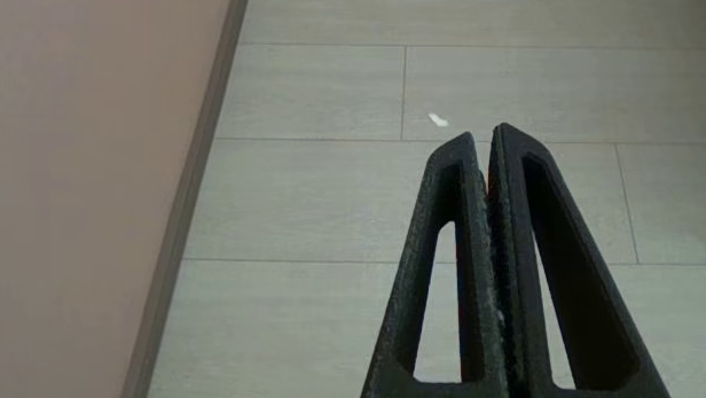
**Question:** nearer the camera? the spot at pixel (315, 76) or the spot at pixel (654, 197)
**Answer:** The spot at pixel (654, 197)

**Question:** What is the distance between the camera and the spot at pixel (674, 76)? Give it in centimetres.
**Answer:** Approx. 104.6cm

**Question:** How far away from the viewer does the spot at pixel (431, 49) sit? Give it in centimetres.
**Answer:** Approx. 111.1cm

**Question:** I'd like the distance from the camera to the spot at pixel (297, 260). Give it in centimetres.
**Answer:** Approx. 90.0cm

